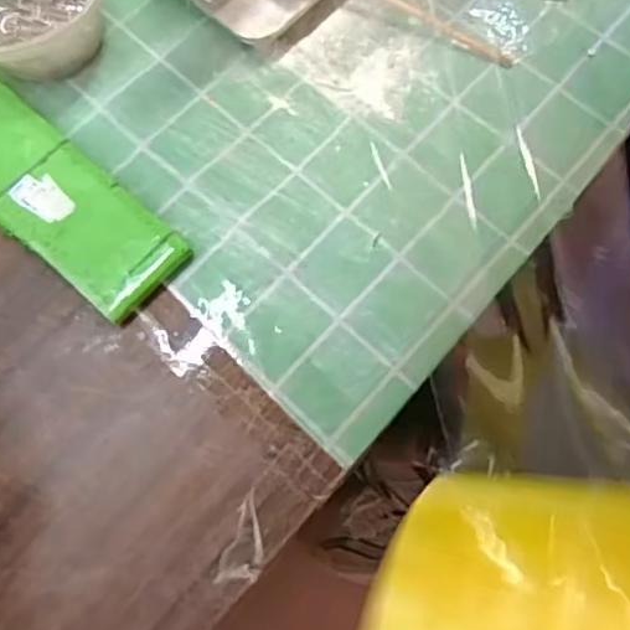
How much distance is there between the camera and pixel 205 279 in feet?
1.219

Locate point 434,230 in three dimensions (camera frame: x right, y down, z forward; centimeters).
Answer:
(6.5, -4.7, 37.1)

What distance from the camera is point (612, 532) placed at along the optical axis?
15.2 centimetres

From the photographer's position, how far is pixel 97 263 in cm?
36.5

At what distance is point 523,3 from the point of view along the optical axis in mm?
411

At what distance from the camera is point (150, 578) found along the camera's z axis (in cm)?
33.9

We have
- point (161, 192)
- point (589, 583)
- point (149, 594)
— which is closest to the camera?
point (589, 583)

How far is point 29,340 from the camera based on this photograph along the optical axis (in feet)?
1.209

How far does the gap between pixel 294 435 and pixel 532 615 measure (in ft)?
0.705

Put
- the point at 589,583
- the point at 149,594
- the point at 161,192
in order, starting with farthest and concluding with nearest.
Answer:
the point at 161,192 → the point at 149,594 → the point at 589,583

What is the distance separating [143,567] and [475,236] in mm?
234

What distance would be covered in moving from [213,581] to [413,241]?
0.638 ft

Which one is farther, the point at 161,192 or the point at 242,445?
the point at 161,192

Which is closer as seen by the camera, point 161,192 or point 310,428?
point 310,428

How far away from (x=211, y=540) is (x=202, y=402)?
0.065m

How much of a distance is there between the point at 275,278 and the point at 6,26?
0.227 metres

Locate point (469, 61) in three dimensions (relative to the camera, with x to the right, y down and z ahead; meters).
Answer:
(0.093, -0.152, 0.398)

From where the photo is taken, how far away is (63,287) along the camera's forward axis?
1.230 feet

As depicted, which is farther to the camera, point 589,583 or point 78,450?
point 78,450

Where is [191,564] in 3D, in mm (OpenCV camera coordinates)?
(-58, 117, 341)

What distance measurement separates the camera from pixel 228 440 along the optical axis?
35.2 cm

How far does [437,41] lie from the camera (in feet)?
1.322

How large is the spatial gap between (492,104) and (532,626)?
318 millimetres
